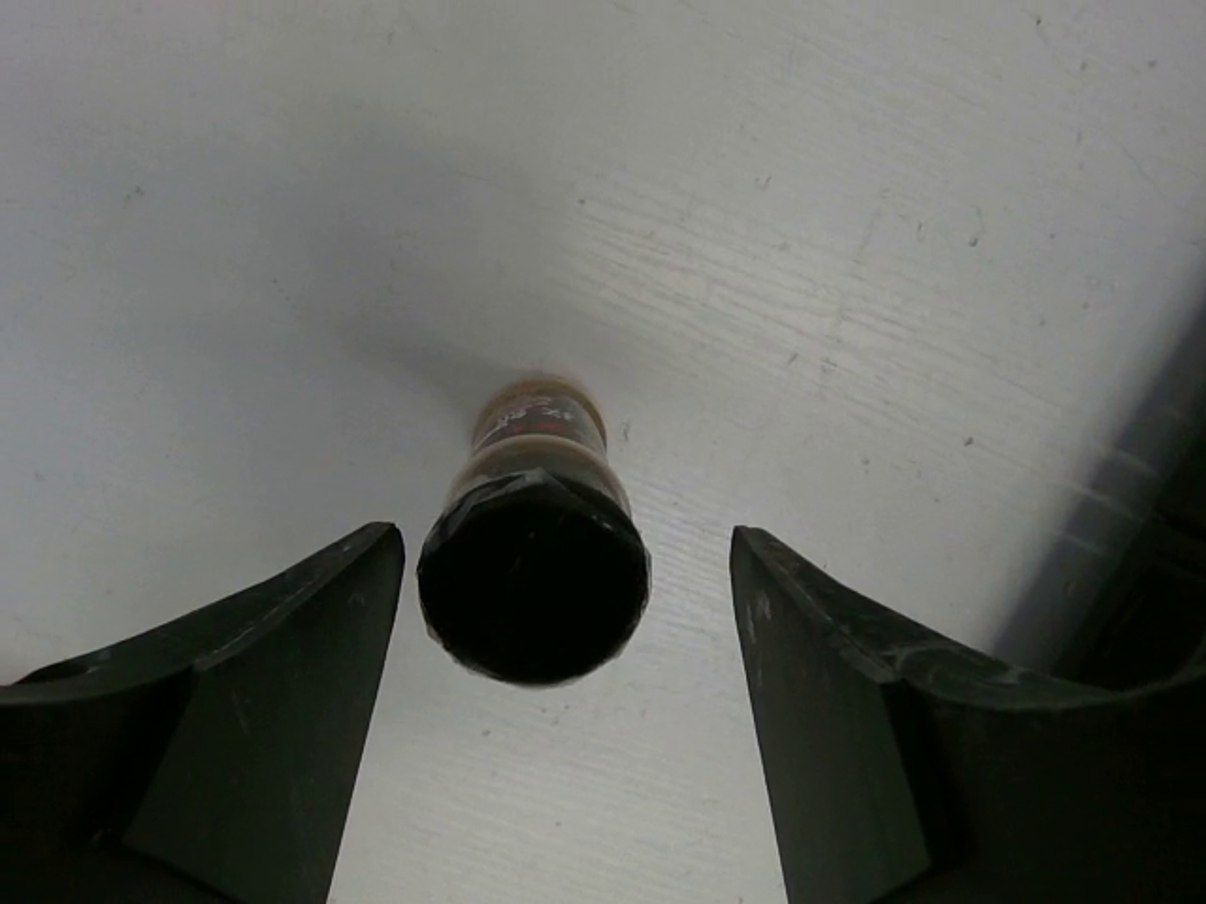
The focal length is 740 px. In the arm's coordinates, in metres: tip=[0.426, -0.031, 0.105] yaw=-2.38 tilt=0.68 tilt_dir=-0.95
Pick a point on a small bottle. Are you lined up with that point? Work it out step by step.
Small bottle: at (534, 564)
Spot straight below the gripper: (562, 542)
Error right in the image ≈ -0.006 m
Error up in the image ≈ 0.003 m
Image right, in the arm's axes = (cos(yaw), sin(yaw)) = (cos(-2.38), sin(-2.38)) = (-0.724, -0.690)
Image up, in the arm's axes = (-sin(yaw), cos(yaw)) = (0.690, -0.724)
Move = error right × image right + error up × image up = -0.006 × (-0.724, -0.690) + 0.003 × (0.690, -0.724) = (0.006, 0.002) m
Goal = tip + move = (0.426, -0.031) + (0.006, 0.002) = (0.432, -0.029) m
Length of the move = √(0.006² + 0.002²) = 0.006 m
Lined up (within 0.02 m)? 0.006 < 0.02, so yes
